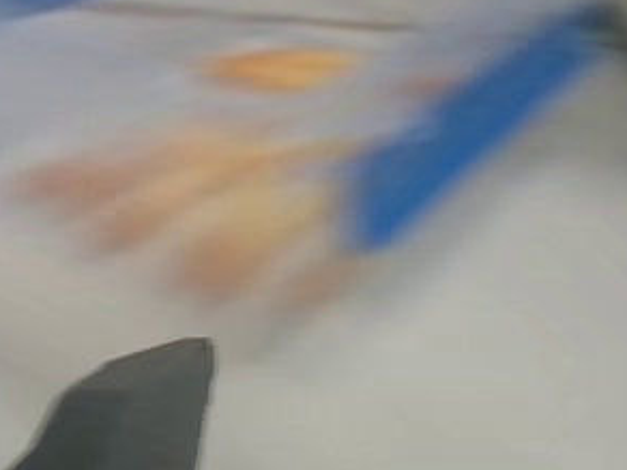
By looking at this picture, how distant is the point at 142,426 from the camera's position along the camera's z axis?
0.078 metres

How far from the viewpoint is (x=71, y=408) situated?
77mm

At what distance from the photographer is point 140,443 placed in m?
0.077

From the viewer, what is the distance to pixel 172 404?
3.44 inches

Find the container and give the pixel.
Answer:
[263, 168]

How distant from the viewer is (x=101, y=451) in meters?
0.071

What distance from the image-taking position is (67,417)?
0.075 metres

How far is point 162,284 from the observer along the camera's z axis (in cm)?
19.1
